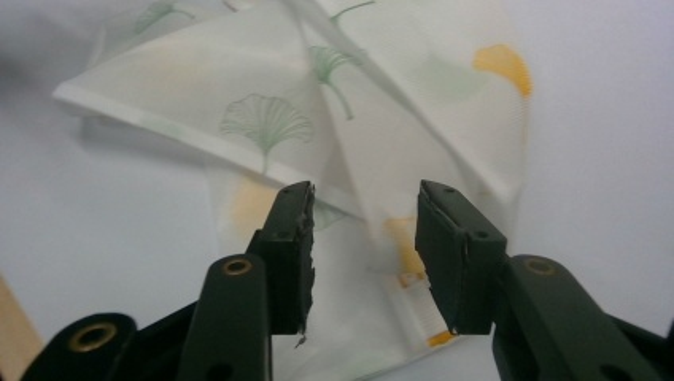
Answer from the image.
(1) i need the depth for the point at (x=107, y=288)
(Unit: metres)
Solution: Estimated at 0.19 metres.
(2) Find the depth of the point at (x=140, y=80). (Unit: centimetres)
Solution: 21 centimetres, roughly.
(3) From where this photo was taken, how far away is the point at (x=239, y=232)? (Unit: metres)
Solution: It's 0.20 metres away.
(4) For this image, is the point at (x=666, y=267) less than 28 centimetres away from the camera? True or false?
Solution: true
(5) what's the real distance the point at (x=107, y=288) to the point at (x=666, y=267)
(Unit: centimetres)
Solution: approx 29 centimetres
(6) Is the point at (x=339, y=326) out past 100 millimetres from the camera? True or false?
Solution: true
